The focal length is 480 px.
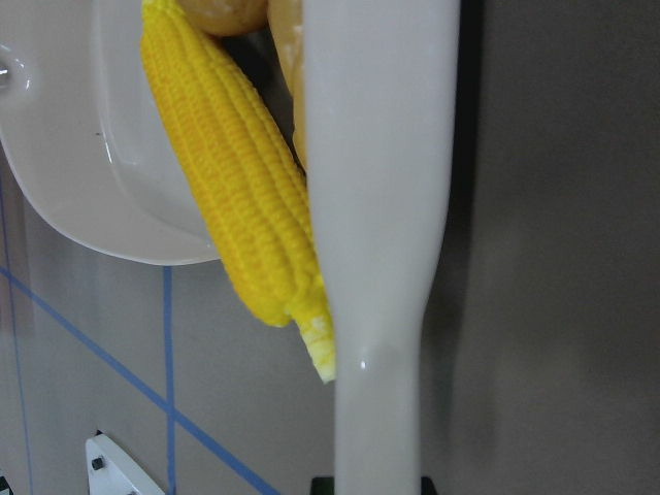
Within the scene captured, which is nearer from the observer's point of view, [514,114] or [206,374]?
[514,114]

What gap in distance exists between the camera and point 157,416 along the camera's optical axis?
1.210ft

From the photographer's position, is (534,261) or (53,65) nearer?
(534,261)

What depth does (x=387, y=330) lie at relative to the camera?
0.422ft

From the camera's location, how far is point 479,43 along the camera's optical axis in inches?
6.29

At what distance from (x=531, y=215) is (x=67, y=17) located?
0.332m

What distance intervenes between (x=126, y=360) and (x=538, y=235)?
350 mm

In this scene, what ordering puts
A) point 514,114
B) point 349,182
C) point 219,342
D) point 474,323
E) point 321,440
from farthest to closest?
point 219,342
point 321,440
point 474,323
point 514,114
point 349,182

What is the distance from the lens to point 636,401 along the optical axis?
14.3 centimetres

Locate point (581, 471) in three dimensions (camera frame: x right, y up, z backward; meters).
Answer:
(0.083, -0.075, -0.158)

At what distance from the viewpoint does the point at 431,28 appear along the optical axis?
12.1 cm

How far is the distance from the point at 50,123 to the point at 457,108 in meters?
0.289

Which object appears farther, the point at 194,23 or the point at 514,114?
the point at 194,23

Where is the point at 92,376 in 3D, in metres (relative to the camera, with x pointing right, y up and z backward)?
(-0.227, -0.125, -0.453)

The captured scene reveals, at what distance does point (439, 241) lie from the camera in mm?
134

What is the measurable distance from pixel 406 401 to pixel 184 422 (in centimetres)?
26.1

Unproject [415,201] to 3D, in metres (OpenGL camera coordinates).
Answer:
(0.022, 0.012, -0.126)

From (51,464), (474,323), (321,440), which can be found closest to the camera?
(474,323)

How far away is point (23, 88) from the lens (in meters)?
0.323

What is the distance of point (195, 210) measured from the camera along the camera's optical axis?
0.283 m

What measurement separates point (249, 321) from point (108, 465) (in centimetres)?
25.9

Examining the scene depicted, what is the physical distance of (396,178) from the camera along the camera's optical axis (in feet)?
0.408
